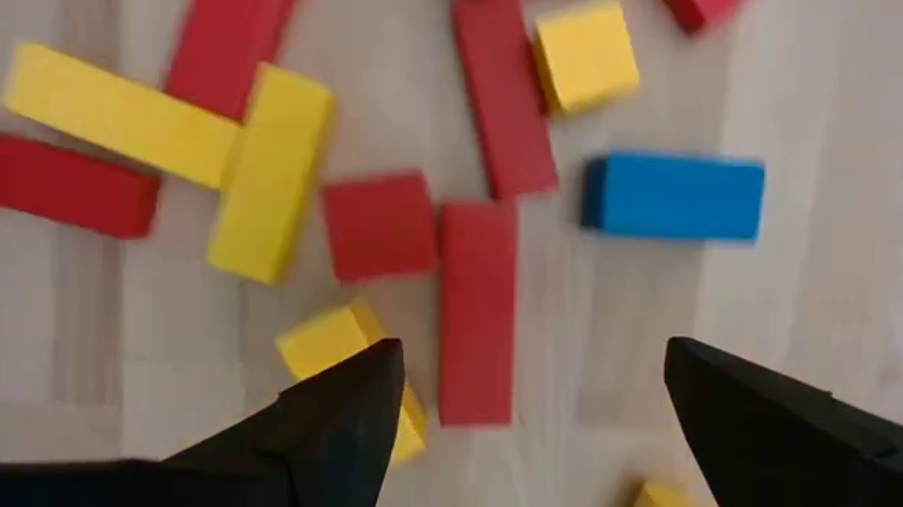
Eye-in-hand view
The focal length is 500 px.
**Which of the yellow block at (63, 93) and the blue block at (657, 196) has the smaller distance to the fingertips?**
blue block

**How far is it, along the gripper's heading, from the fingertips to the small red rectangular block at (66, 187) in inches?**
3.1

**For alignment with the small red rectangular block at (66, 187), what lateral step should the arm take in inches? Positive means right.**
-6.4

